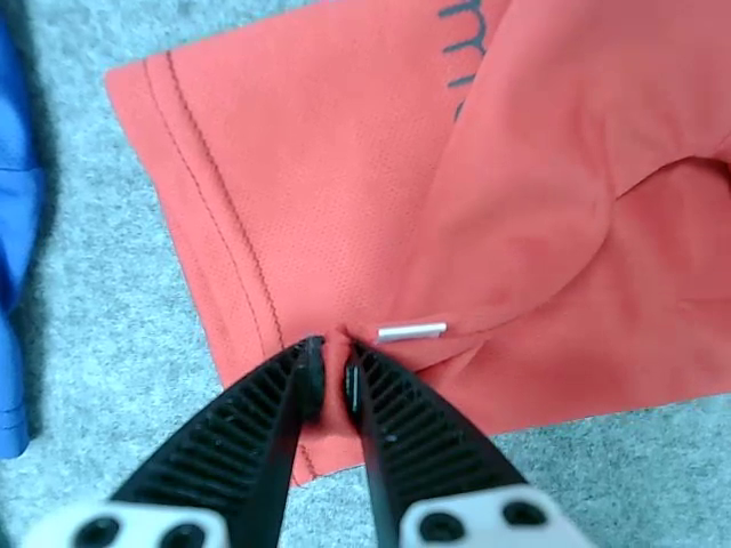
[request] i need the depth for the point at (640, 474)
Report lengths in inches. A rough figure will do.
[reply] 7 inches
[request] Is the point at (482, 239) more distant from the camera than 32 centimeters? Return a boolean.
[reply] False
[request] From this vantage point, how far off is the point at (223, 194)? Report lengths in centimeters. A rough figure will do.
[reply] 14 centimeters
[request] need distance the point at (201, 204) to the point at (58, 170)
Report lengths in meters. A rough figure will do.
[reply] 0.05 meters
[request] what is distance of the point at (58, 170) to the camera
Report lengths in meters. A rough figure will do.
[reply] 0.15 meters
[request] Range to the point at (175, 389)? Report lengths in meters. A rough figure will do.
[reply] 0.17 meters
